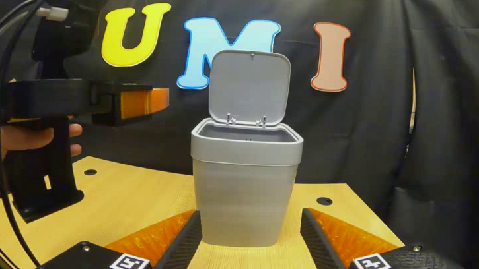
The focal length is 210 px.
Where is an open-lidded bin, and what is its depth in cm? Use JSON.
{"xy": [245, 145], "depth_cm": 32.5}
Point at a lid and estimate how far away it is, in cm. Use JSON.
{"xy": [251, 72], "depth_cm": 48.2}
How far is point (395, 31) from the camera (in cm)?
64.3
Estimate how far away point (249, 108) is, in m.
0.515
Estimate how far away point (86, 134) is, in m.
0.715
